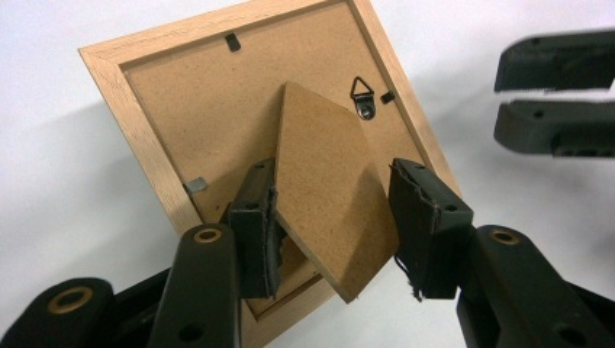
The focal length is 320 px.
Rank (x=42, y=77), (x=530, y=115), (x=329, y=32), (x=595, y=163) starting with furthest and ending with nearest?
(x=595, y=163)
(x=42, y=77)
(x=329, y=32)
(x=530, y=115)

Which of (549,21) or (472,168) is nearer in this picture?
(472,168)

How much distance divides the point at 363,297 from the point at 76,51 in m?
0.200

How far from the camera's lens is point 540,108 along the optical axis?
0.115 m

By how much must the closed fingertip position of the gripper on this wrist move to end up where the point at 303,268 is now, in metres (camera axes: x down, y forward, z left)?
(0.027, 0.000, 0.011)

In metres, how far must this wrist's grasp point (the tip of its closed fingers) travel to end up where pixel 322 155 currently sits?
0.022

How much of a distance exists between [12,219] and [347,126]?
0.496 feet

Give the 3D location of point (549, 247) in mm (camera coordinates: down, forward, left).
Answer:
(43, 186, -144)

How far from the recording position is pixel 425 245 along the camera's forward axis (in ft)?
0.240

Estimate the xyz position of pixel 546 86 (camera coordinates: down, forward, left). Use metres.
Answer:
(-0.038, 0.136, -0.104)

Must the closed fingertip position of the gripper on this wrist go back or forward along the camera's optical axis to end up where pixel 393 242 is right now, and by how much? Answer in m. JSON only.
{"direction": "back", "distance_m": 0.026}

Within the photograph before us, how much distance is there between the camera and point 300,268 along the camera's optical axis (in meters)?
0.113

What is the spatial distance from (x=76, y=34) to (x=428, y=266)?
8.28 inches

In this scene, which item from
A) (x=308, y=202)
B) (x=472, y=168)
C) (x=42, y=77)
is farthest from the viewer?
(x=472, y=168)

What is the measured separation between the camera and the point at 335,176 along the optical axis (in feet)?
0.304

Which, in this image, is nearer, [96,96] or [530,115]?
[530,115]

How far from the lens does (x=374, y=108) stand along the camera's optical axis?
14.2 centimetres

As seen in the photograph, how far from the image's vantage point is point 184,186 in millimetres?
103

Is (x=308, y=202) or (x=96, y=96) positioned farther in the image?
(x=96, y=96)

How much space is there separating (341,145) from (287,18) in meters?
0.062

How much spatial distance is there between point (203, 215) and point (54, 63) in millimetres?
137

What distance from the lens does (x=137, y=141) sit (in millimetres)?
96

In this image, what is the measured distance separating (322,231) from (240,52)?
7.7 cm

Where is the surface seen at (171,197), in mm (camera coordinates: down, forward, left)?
(7, 98, 42)

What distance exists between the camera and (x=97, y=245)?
141 millimetres

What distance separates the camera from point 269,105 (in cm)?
11.8

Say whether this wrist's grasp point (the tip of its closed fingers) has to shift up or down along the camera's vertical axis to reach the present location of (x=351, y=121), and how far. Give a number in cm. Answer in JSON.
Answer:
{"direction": "up", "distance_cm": 2.9}
